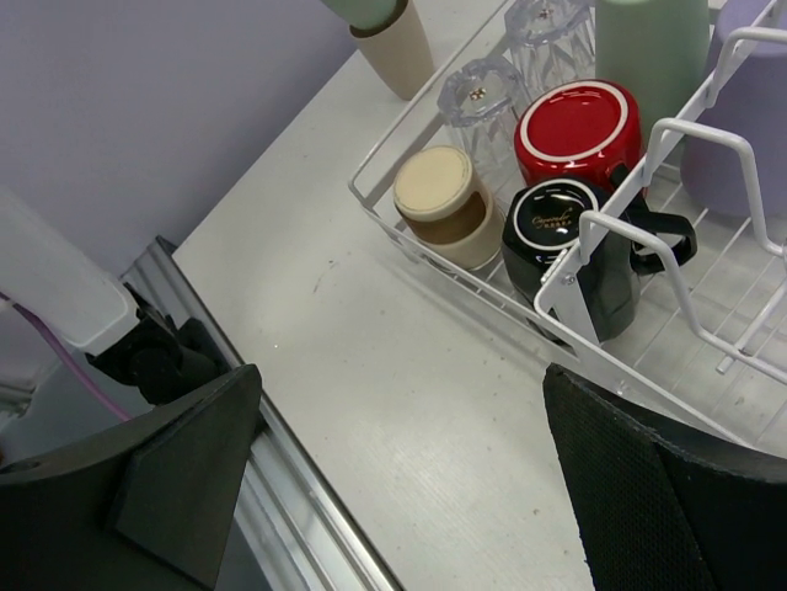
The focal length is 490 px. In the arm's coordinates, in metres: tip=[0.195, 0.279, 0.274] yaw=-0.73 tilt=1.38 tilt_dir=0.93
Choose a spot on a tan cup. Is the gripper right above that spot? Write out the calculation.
Tan cup: at (444, 202)
Spot straight below the gripper: (555, 475)
Gap right in the picture ≈ -0.030 m
Gap up in the picture ≈ 0.168 m
Picture right, in the arm's axes = (cos(yaw), sin(yaw)) = (cos(-0.73), sin(-0.73)) = (0.745, -0.667)
Picture up, in the arm's axes = (-sin(yaw), cos(yaw)) = (0.667, 0.745)
Move = gap right × picture right + gap up × picture up = -0.030 × (0.745, -0.667) + 0.168 × (0.667, 0.745) = (0.090, 0.145) m
Goal = tip + move = (0.195, 0.279) + (0.090, 0.145) = (0.285, 0.424) m
Length of the move = √(0.090² + 0.145²) = 0.171 m
Lined up (within 0.02 m)? 0.171 ≥ 0.02, so no
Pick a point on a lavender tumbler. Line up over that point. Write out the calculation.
Lavender tumbler: at (750, 110)
Spot straight below the gripper: (555, 475)
Gap right in the picture ≈ 0.154 m
Gap up in the picture ≈ 0.164 m
Picture right, in the arm's axes = (cos(yaw), sin(yaw)) = (cos(-0.73), sin(-0.73)) = (0.745, -0.667)
Picture up, in the arm's axes = (-sin(yaw), cos(yaw)) = (0.667, 0.745)
Move = gap right × picture right + gap up × picture up = 0.154 × (0.745, -0.667) + 0.164 × (0.667, 0.745) = (0.224, 0.019) m
Goal = tip + move = (0.195, 0.279) + (0.224, 0.019) = (0.419, 0.298) m
Length of the move = √(0.224² + 0.019²) = 0.225 m
Lined up to begin with (within 0.02 m)? 0.225 ≥ 0.02, so no
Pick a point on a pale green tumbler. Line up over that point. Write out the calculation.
Pale green tumbler: at (652, 42)
Spot straight below the gripper: (555, 475)
Gap right in the picture ≈ 0.121 m
Gap up in the picture ≈ 0.233 m
Picture right, in the arm's axes = (cos(yaw), sin(yaw)) = (cos(-0.73), sin(-0.73)) = (0.745, -0.667)
Picture up, in the arm's axes = (-sin(yaw), cos(yaw)) = (0.667, 0.745)
Move = gap right × picture right + gap up × picture up = 0.121 × (0.745, -0.667) + 0.233 × (0.667, 0.745) = (0.246, 0.093) m
Goal = tip + move = (0.195, 0.279) + (0.246, 0.093) = (0.441, 0.372) m
Length of the move = √(0.246² + 0.093²) = 0.263 m
Lined up to begin with (within 0.02 m)? 0.263 ≥ 0.02, so no
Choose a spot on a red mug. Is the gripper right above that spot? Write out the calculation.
Red mug: at (581, 129)
Spot straight below the gripper: (555, 475)
Gap right in the picture ≈ 0.068 m
Gap up in the picture ≈ 0.194 m
Picture right, in the arm's axes = (cos(yaw), sin(yaw)) = (cos(-0.73), sin(-0.73)) = (0.745, -0.667)
Picture up, in the arm's axes = (-sin(yaw), cos(yaw)) = (0.667, 0.745)
Move = gap right × picture right + gap up × picture up = 0.068 × (0.745, -0.667) + 0.194 × (0.667, 0.745) = (0.180, 0.099) m
Goal = tip + move = (0.195, 0.279) + (0.180, 0.099) = (0.375, 0.378) m
Length of the move = √(0.180² + 0.099²) = 0.205 m
Lined up (within 0.02 m)? 0.205 ≥ 0.02, so no
